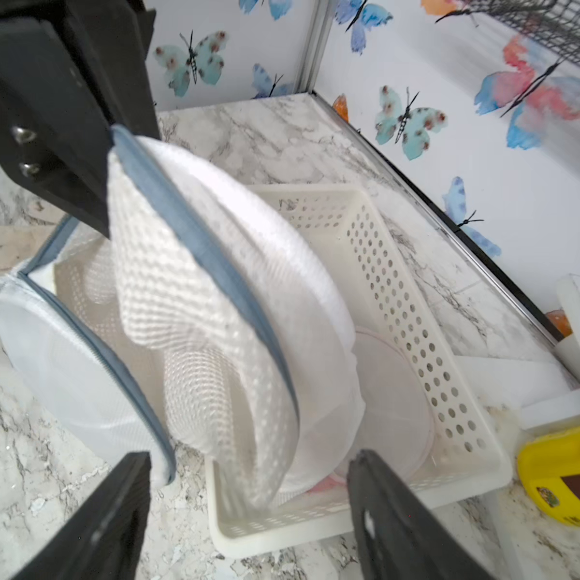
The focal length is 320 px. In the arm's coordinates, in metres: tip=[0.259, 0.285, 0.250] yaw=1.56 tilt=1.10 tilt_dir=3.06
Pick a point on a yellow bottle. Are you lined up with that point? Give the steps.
Yellow bottle: at (579, 480)
Spot straight below the gripper: (210, 512)
Error right in the image: about 0.311 m
Error up in the image: about 0.027 m
Image right, in the arm's axes = (cos(yaw), sin(yaw)) = (cos(1.56), sin(1.56)) = (0.011, 1.000)
Image up, in the arm's axes = (-sin(yaw), cos(yaw)) = (-1.000, 0.011)
Move = error right * image right + error up * image up = 0.311 * (0.011, 1.000) + 0.027 * (-1.000, 0.011) = (-0.024, 0.311) m
New position = tip + move = (0.259, 0.285) + (-0.024, 0.311) = (0.235, 0.596) m
Length of the move = sqrt((-0.024)^2 + 0.311^2) = 0.312 m
Lined up (within 0.02 m)? 0.312 >= 0.02, so no
